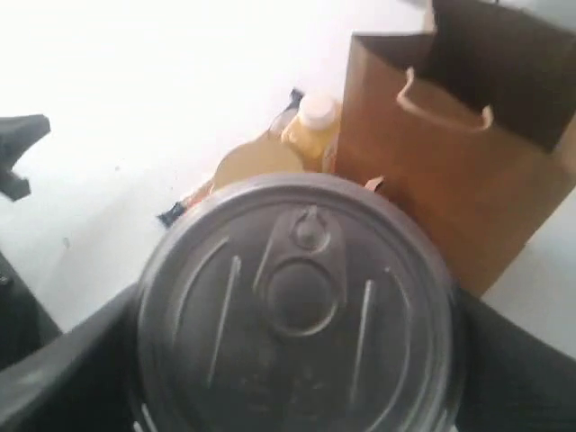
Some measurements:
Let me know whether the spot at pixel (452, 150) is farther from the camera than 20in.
No
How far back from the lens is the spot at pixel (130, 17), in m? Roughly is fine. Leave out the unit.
0.83
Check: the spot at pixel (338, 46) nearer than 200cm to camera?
Yes
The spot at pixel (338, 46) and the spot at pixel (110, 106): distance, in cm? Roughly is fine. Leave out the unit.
40
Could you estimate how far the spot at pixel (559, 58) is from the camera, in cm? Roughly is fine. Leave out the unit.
39
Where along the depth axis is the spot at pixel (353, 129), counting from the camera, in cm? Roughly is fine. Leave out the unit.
42
